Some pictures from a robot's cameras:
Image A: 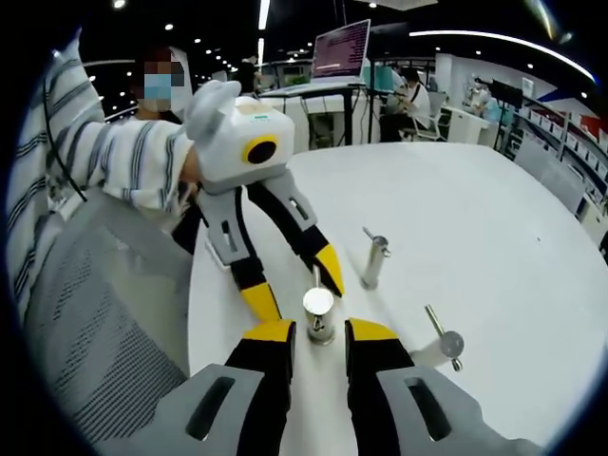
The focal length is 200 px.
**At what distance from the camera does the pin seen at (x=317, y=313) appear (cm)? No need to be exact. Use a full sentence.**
The pin seen at (x=317, y=313) is at a depth of 11 cm.

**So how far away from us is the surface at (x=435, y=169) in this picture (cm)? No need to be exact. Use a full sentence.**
Measured from the camera, the surface at (x=435, y=169) is 40 cm away.

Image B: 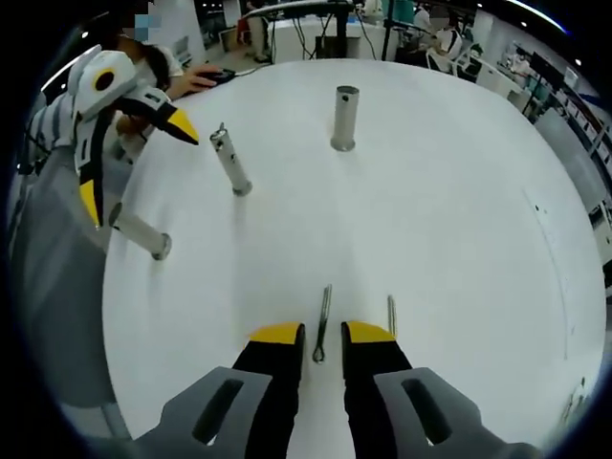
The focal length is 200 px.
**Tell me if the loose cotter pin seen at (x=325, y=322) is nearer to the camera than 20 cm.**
Yep

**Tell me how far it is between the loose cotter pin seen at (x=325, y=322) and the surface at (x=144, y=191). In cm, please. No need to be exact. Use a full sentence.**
The loose cotter pin seen at (x=325, y=322) and the surface at (x=144, y=191) are 26 cm apart.

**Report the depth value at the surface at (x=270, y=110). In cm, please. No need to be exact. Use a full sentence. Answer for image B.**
The camera is separated from the surface at (x=270, y=110) by 24 cm.

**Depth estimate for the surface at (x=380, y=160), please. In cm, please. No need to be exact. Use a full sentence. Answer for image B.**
From where the picture was taken, the surface at (x=380, y=160) is about 19 cm away.

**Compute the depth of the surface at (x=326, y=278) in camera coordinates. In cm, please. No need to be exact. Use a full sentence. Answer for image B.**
The estimated depth of the surface at (x=326, y=278) from the camera is 14 cm.

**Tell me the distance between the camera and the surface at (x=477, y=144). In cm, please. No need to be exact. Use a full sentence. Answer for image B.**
The depth of the surface at (x=477, y=144) is 21 cm.

